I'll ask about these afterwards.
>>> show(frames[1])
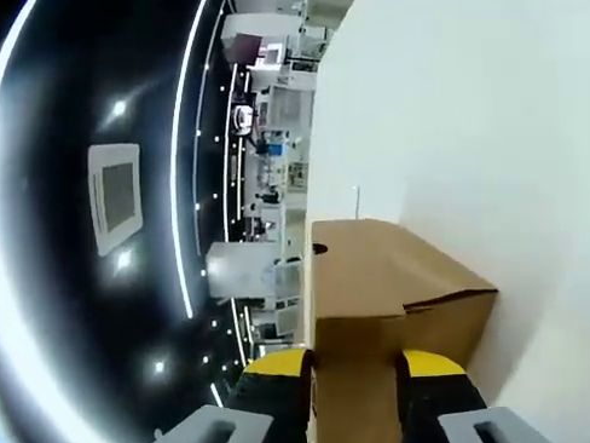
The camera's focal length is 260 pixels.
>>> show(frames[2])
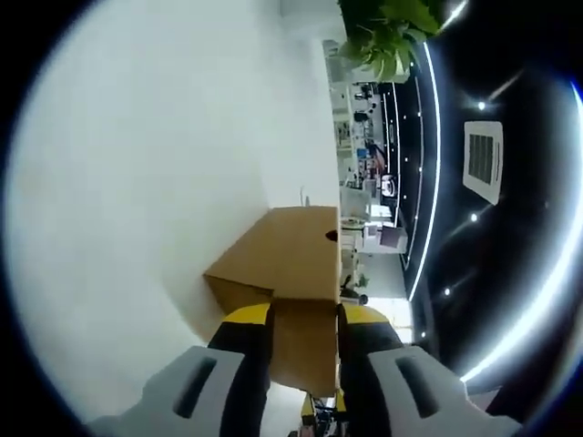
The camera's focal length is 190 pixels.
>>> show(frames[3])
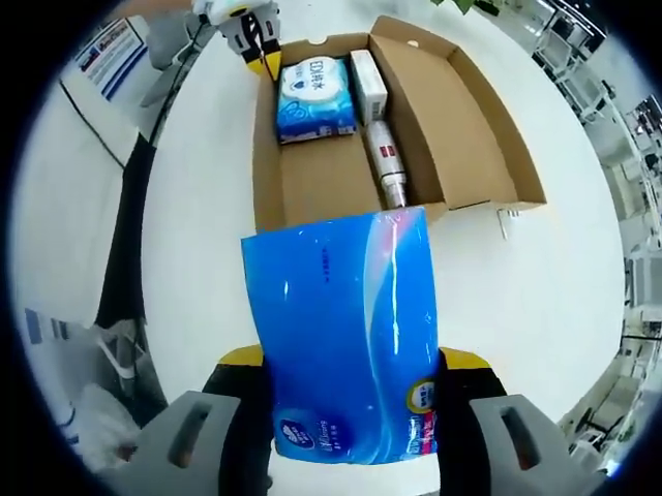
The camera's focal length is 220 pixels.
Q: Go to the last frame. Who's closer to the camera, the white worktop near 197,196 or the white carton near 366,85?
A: the white carton
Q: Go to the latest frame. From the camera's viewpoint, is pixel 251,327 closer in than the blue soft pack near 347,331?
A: no
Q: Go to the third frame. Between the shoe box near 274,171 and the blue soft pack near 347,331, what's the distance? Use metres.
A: approximately 0.208 meters
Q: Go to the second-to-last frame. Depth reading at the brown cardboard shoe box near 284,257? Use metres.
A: approximately 0.149 meters
